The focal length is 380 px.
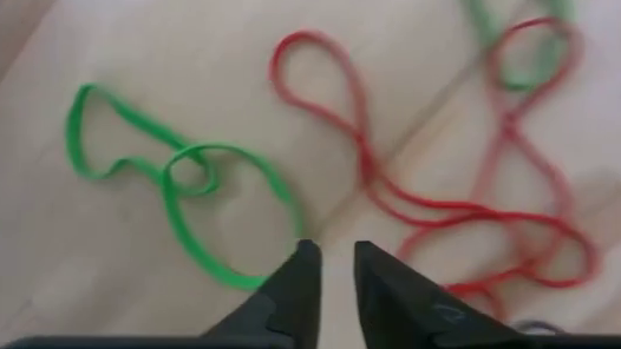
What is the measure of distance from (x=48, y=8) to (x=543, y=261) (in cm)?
21.8

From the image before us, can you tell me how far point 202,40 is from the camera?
0.15 metres

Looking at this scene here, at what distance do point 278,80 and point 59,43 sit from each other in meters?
0.09

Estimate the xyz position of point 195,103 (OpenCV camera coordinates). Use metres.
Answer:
(-0.045, -0.028, 0.151)

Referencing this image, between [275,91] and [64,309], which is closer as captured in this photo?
[275,91]

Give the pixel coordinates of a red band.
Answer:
(446,204)

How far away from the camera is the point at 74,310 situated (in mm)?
169

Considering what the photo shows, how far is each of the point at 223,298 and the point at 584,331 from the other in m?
0.14

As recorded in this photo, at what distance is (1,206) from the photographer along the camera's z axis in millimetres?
167

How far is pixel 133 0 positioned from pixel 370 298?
14.1cm

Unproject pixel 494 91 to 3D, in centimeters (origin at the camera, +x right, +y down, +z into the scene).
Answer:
(6.6, -3.0, 13.9)

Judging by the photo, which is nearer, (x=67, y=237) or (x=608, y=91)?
(x=608, y=91)

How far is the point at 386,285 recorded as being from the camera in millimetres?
76

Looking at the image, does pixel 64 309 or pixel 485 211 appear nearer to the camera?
pixel 485 211

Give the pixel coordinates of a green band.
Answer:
(193, 191)

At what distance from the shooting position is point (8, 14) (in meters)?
0.15

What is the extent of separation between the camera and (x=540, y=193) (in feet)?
0.46

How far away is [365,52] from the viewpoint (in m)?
0.14

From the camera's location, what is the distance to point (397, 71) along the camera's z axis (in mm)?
141
